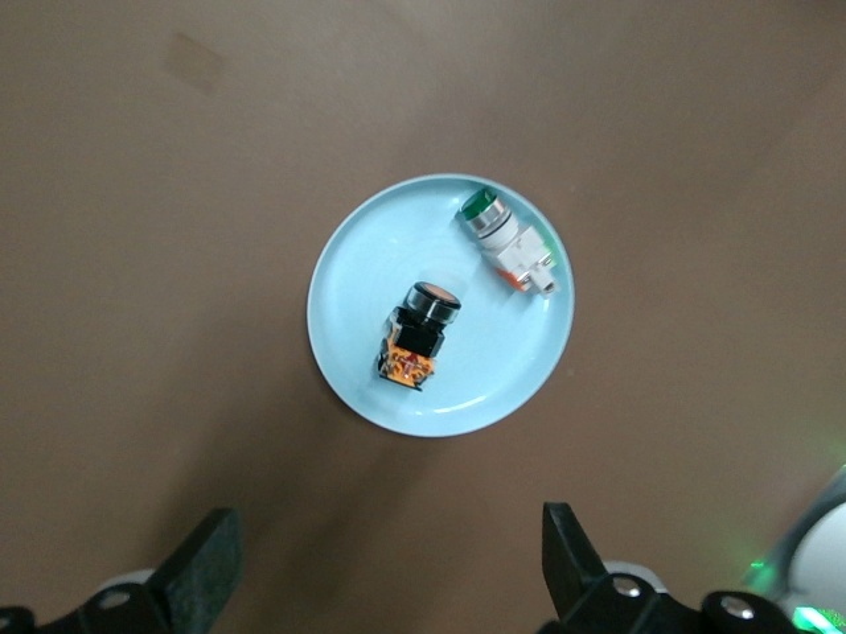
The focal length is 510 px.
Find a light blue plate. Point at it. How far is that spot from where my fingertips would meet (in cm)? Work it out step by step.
Where the fingertips would meet: pixel (395, 516), depth ≈ 16.4 cm
Light blue plate: pixel (403, 238), depth ≈ 34.4 cm
Ahead = object depth − fingertip depth = 34.4 − 16.4 = 18.0 cm
Right of the fingertips ≈ -0.6 cm
Down from the fingertips ≈ -11.9 cm
Total distance = √(ahead² + right² + down²) = √(18.0² + (-0.6)² + (-11.9)²) = 21.6 cm
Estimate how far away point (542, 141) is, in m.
0.346
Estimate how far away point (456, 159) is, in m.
0.338
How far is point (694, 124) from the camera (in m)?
0.362
